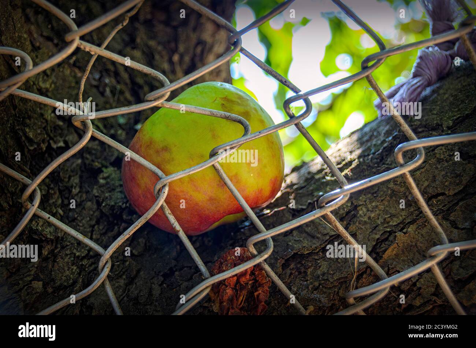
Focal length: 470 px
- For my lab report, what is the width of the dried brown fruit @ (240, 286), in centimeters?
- 2.8 cm.
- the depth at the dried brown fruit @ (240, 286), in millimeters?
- 193 mm.
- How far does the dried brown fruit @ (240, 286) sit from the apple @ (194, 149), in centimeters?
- 6.3 cm.
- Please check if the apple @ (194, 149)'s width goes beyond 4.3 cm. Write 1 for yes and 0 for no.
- 1
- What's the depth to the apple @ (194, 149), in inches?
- 8.1 in.
